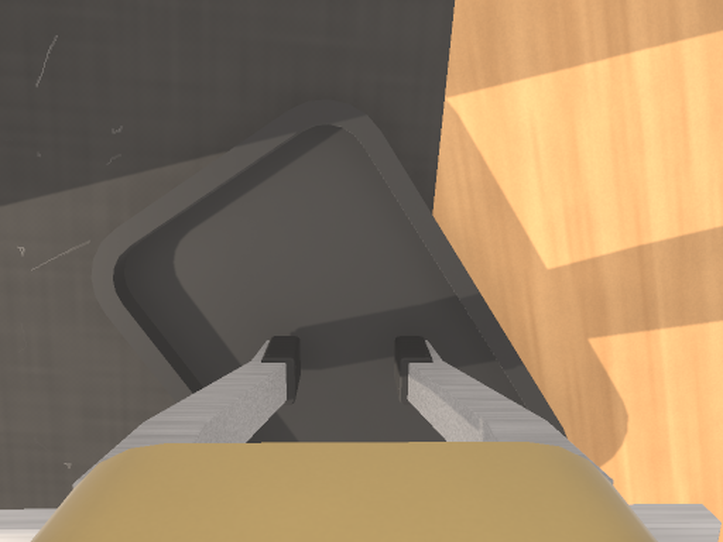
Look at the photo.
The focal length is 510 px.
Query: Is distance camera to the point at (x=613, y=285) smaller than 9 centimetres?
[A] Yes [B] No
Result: B
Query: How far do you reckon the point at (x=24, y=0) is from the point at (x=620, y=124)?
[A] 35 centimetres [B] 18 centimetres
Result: B
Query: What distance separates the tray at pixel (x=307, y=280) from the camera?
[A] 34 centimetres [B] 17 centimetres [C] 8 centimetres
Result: B
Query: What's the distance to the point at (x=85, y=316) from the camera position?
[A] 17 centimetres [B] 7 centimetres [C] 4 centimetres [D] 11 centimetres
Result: A
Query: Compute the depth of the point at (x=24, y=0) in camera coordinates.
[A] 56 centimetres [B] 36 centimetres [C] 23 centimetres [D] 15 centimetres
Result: D
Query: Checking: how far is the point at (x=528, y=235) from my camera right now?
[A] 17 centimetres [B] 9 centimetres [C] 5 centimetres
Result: A
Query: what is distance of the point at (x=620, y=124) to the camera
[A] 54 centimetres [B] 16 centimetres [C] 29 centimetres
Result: B
